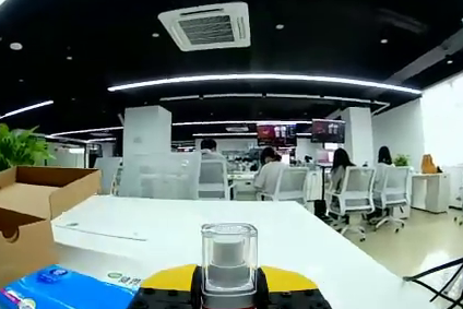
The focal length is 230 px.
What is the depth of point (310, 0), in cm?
190.5
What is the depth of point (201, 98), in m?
4.896
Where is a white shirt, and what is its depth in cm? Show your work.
Position in the image: (265, 180)
Edge pixels: (261, 192), (276, 161)
Size in pixels = √((276 − 261)² + (192 − 161)²) = 34 px
Real size ≈ 40.9 cm
Distance from the camera = focal length × real size / size in pixels = 230 × 40.9 / 34 = 276.7 cm
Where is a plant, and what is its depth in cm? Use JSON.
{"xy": [402, 159], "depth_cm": 317.9}
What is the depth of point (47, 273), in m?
0.150
